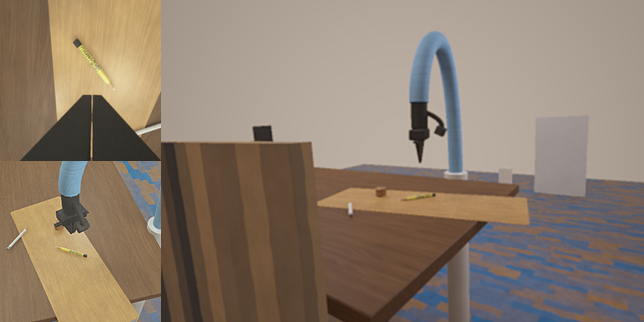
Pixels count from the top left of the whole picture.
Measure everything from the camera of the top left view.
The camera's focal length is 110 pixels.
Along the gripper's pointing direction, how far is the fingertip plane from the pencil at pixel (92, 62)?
around 0.097 m
